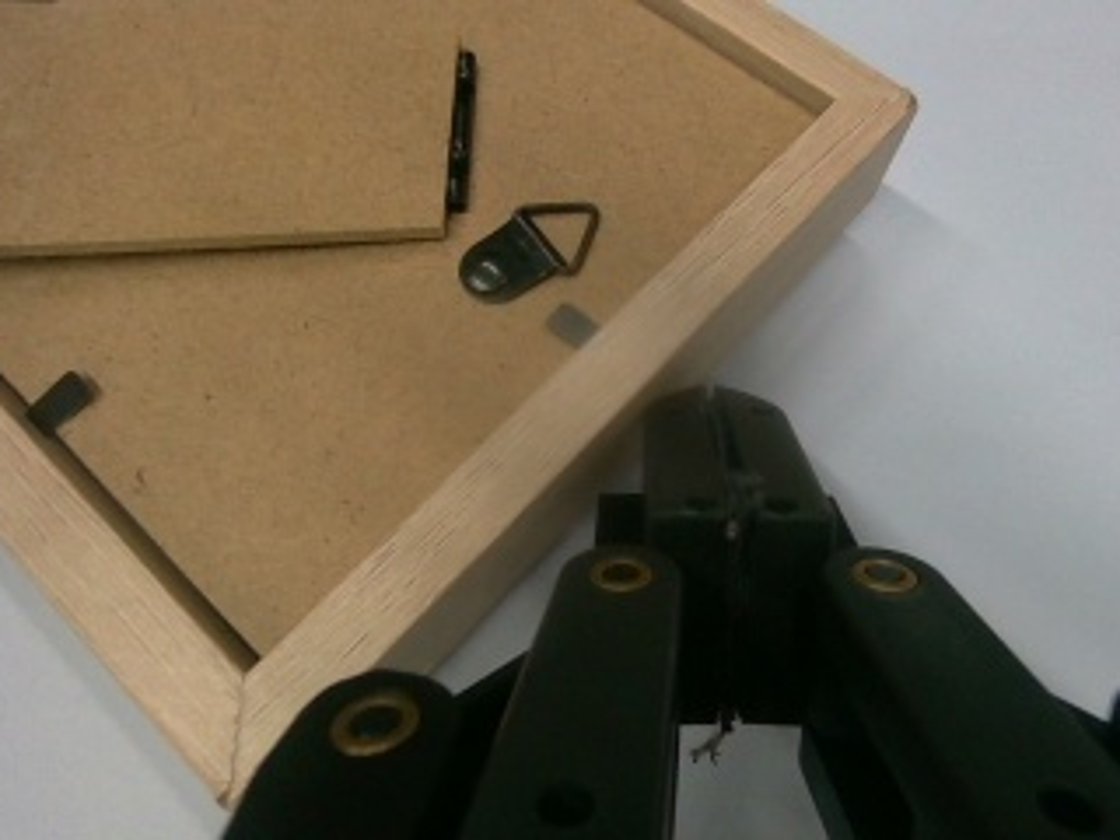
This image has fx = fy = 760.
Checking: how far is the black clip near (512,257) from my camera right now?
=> 10.1 centimeters.
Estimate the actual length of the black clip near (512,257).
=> 1.9 centimeters end to end.
